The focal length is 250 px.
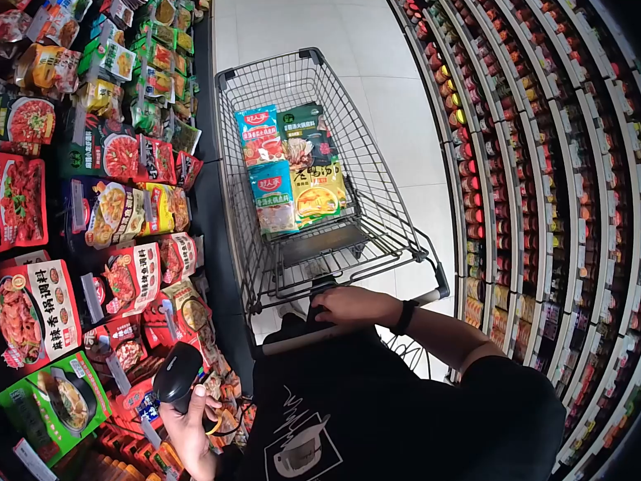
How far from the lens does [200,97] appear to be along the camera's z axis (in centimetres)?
119.4

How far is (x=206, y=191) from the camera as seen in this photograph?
1256 millimetres

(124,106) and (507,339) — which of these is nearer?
(124,106)

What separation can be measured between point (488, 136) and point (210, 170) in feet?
5.211

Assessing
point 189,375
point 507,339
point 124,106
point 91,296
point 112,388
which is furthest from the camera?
point 507,339

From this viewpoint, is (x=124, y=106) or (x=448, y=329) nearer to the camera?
(x=448, y=329)

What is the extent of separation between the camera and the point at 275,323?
147.3 centimetres

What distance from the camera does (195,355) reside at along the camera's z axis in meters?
0.305

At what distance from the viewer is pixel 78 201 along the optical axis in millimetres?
327

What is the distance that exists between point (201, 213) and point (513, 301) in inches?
70.96

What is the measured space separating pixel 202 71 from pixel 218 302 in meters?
1.451

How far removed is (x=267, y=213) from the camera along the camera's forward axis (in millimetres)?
948

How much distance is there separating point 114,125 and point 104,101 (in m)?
0.084

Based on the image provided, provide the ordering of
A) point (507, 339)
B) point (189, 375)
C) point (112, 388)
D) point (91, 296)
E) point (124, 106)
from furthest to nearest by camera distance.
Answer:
point (507, 339), point (124, 106), point (112, 388), point (91, 296), point (189, 375)

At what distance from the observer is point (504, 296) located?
3.881ft

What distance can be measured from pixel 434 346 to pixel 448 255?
141.5 cm

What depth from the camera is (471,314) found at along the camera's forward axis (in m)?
1.440

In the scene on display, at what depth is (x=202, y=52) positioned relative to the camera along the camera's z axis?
3.868ft

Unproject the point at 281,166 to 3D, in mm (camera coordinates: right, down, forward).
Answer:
(-146, -283, 930)

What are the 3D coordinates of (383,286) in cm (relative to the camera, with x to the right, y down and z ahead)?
(39.7, 28.1, 152.7)

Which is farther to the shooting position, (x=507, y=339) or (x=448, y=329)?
(x=507, y=339)

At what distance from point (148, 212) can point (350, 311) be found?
61.9 cm

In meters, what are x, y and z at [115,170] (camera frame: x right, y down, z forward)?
(-0.539, -0.190, 0.491)
